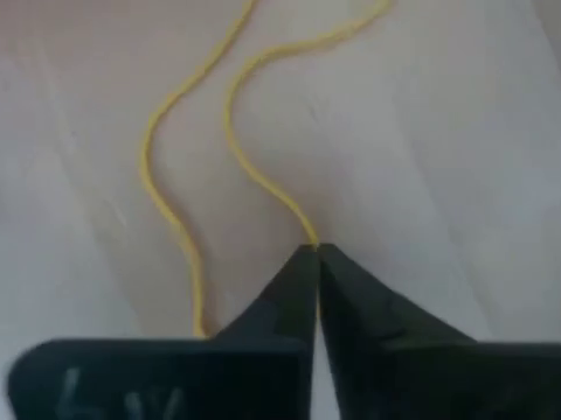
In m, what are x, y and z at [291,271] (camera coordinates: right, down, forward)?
(0.002, 0.013, 0.079)

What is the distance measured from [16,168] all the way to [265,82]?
2.34 inches

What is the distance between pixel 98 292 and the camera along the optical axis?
8.8cm

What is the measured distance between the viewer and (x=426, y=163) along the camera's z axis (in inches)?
3.35

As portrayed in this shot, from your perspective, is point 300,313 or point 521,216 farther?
point 521,216

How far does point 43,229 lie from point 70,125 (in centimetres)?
2.5

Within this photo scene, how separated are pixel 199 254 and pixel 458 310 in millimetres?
62

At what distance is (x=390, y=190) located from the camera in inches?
3.38

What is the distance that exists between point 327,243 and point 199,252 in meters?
0.03

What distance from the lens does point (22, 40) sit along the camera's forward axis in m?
0.08

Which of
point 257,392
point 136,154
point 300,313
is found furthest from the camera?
point 136,154

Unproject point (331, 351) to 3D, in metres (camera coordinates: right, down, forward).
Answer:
(0.011, 0.032, 0.084)

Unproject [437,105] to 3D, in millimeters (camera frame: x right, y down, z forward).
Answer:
(35, -23, 83)

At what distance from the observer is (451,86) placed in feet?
0.27

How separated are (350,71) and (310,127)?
0.048 ft

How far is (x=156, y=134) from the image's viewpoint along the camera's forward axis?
84 mm

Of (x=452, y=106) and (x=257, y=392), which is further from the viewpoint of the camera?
(x=452, y=106)

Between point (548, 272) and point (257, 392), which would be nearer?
point (257, 392)

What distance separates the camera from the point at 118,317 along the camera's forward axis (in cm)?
8.9

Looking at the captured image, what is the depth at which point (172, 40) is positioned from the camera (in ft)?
0.27

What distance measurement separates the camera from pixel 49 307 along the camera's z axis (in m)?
0.09

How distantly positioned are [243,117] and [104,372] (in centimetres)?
6.3

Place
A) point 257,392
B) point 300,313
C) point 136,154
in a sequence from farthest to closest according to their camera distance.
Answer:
point 136,154, point 300,313, point 257,392
